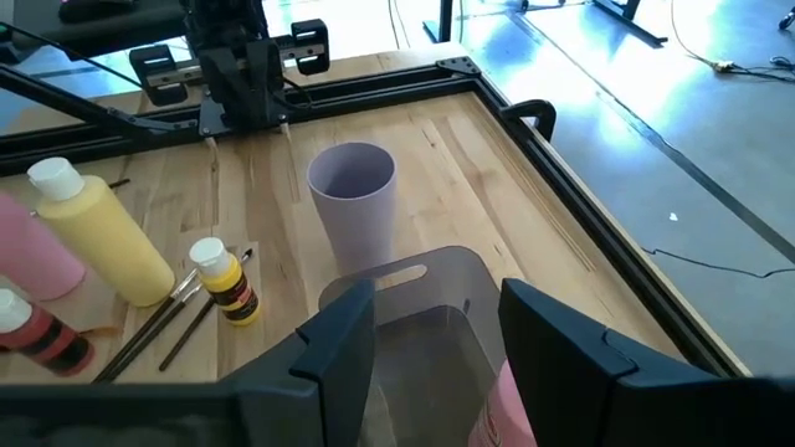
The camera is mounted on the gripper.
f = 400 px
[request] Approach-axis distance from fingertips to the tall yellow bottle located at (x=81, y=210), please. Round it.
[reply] 0.20 metres
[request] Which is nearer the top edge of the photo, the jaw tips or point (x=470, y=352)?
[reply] the jaw tips
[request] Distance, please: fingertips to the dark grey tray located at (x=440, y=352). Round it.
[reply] 0.28 metres
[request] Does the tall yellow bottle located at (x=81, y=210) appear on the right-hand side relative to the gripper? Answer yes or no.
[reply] no
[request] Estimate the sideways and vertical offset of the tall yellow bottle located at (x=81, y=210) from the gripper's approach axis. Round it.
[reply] left 0.26 metres, down 0.04 metres
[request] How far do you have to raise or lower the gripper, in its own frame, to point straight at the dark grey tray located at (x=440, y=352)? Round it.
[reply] down 0.18 metres
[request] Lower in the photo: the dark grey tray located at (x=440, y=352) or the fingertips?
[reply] the dark grey tray located at (x=440, y=352)
